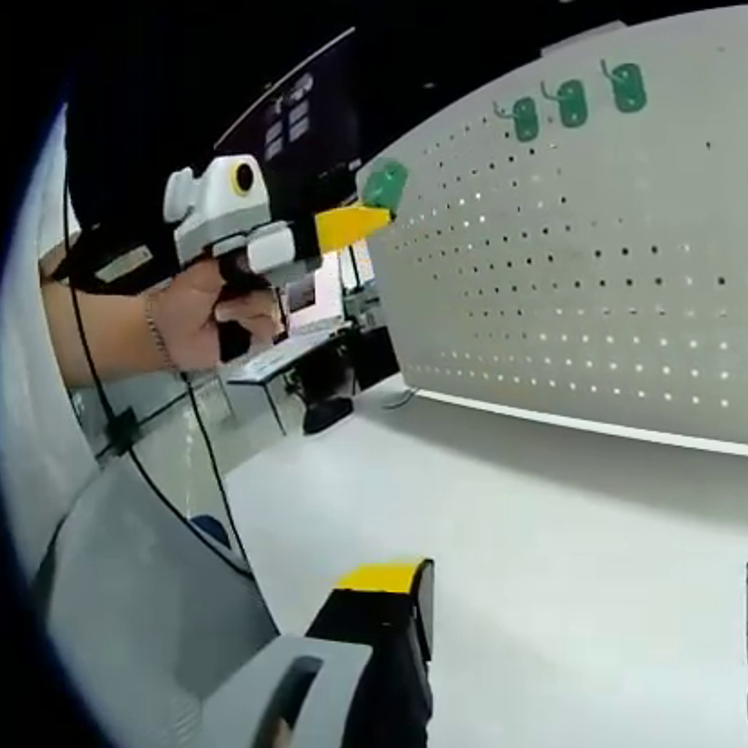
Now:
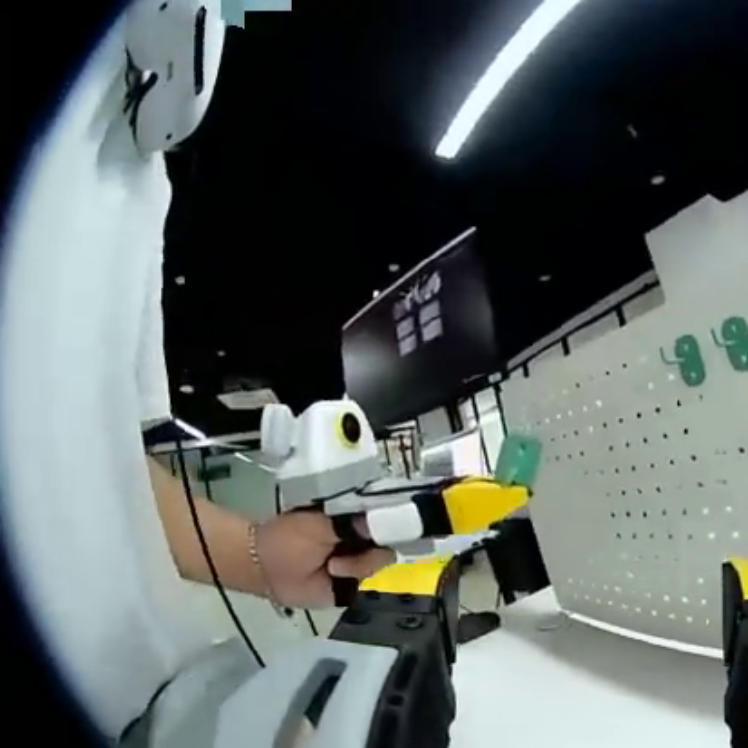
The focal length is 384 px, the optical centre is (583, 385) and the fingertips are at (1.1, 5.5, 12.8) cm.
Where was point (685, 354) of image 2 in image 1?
[521, 112]
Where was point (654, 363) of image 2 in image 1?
[492, 122]
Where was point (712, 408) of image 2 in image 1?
[543, 163]
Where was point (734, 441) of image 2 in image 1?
[560, 192]
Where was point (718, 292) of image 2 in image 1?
[561, 63]
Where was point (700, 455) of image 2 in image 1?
[528, 207]
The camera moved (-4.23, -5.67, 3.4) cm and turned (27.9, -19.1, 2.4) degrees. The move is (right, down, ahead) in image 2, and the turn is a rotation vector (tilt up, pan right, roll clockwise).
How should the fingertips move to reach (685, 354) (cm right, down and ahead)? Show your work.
In image 1: (521, 112)
Lens distortion: too large to triangulate
Depth ≈ 33.3 cm
Right of the camera ≈ 9.1 cm
Down from the camera ≈ -2.8 cm
From the fingertips = (right, down, depth) − fingertips = (9.1, -2.8, 33.3) − (1.1, 5.5, 12.8) = (8.0, -8.3, 20.5) cm
Between the fingers? no
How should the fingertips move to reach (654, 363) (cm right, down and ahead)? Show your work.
In image 1: (492, 122)
Lens distortion: too large to triangulate
Depth ≈ 36.0 cm
Right of the camera = (x − centre x) × depth ÷ focal length = (654 − 583) × 36.0 ÷ 384 = 6.7 cm
Down from the camera = (y − centre y) × depth ÷ focal length = (363 − 385) × 36.0 ÷ 384 = -2.1 cm
From the fingertips = (right, down, depth) − fingertips = (6.7, -2.1, 36.0) − (1.1, 5.5, 12.8) = (5.6, -7.6, 23.2) cm
Between the fingers? no
